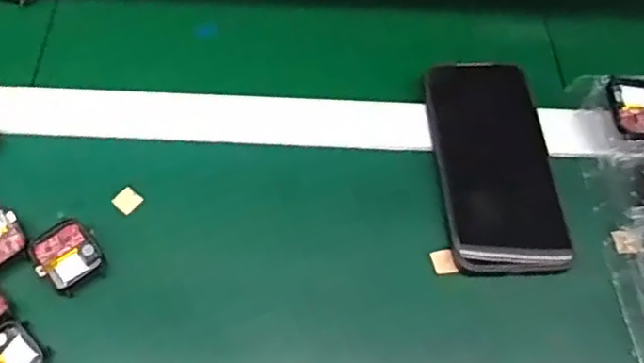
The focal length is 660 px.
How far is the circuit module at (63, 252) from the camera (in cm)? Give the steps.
Edge pixels: (37, 275), (95, 237)
Actual size: about 4.4 cm
Apparent size = sqrt((95 - 37)^2 + (275 - 237)^2) = 69 px
Depth = focal length * actual size / apparent size = 660 * 4.4 / 69 = 42.1 cm
